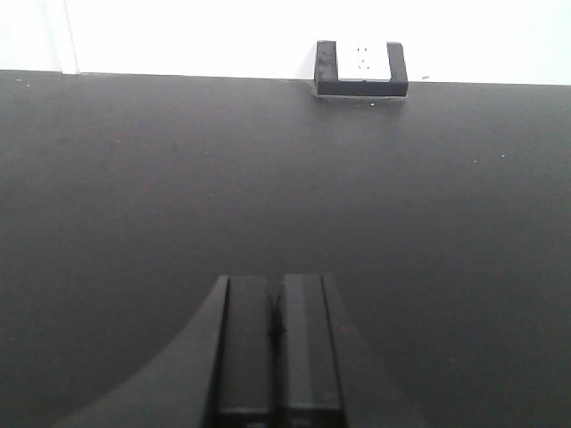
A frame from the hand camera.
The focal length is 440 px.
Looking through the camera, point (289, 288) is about 106mm away.
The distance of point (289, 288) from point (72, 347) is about 233mm.
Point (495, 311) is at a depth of 321mm.
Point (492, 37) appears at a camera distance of 767mm.
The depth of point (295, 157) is 532mm.
